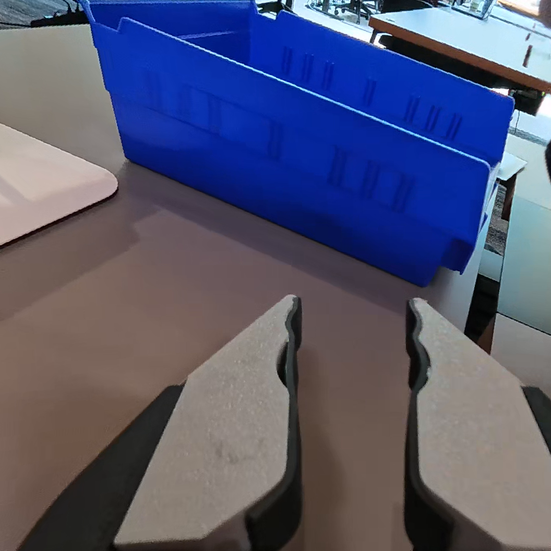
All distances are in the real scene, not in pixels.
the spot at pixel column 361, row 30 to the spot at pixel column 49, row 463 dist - 601cm.
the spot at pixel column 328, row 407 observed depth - 21cm.
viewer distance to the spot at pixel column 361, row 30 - 531cm.
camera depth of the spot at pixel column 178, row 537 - 6cm.
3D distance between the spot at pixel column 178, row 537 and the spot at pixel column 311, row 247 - 28cm.
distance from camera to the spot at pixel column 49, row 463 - 18cm.
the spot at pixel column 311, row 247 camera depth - 33cm.
